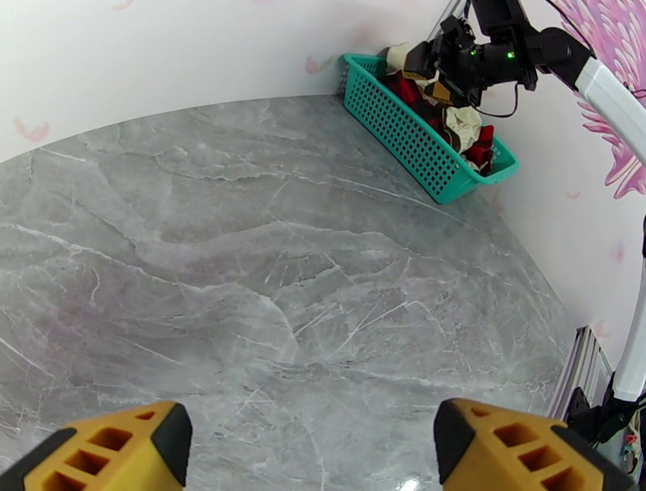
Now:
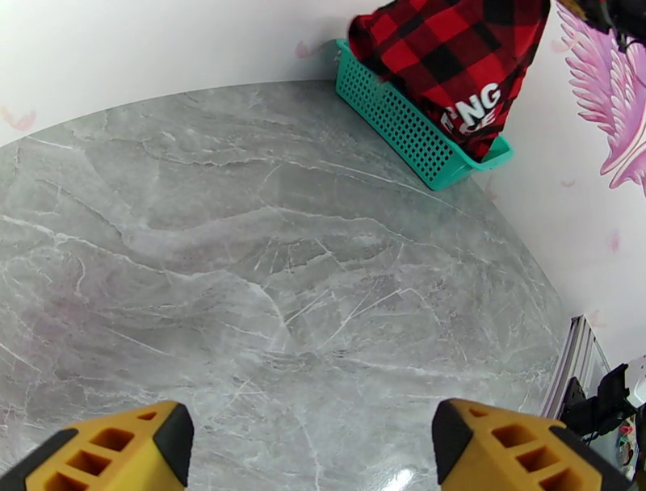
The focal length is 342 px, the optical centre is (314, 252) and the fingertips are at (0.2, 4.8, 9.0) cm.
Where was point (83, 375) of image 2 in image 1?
[97, 381]
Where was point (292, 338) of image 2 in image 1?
[301, 349]
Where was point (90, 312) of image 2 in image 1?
[104, 321]
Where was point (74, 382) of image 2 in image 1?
[88, 388]
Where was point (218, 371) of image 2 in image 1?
[228, 380]
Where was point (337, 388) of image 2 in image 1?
[343, 398]
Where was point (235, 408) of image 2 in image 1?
[244, 415]
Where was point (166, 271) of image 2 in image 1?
[179, 283]
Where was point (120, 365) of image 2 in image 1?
[134, 373]
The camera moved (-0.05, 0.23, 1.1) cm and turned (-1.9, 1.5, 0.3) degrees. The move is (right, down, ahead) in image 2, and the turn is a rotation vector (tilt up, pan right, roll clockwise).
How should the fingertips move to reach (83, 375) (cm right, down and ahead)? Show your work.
Match in image 1: (97, 381)
Lens distortion: small
Without the rotation = (97, 381) rotated by (1.9, -1.5, -0.3) degrees = (88, 371)
Parallax in x = 88 - 83 = 5 px, too small to triangulate
Depth by eye ~ 21.4 cm
Right of the camera ~ -18.9 cm
Down from the camera ~ 10.0 cm
From the fingertips = (right, down, depth) - fingertips = (-18.9, 10.0, 21.4) - (0.2, 4.8, 9.0) = (-19.1, 5.2, 12.4) cm
Is that point where the fingertips would close? no
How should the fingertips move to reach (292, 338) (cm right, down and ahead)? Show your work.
Match in image 1: (301, 349)
Lens distortion: small
Without the rotation = (301, 349) rotated by (1.9, -1.5, -0.3) degrees = (293, 337)
Parallax in x = 293 - 292 = 1 px, too small to triangulate
Depth by eye ~ 31.0 cm
Right of the camera ~ -2.0 cm
Down from the camera ~ 8.0 cm
From the fingertips = (right, down, depth) - fingertips = (-2.0, 8.0, 31.0) - (0.2, 4.8, 9.0) = (-2.2, 3.2, 22.0) cm
Is that point where the fingertips would close? no
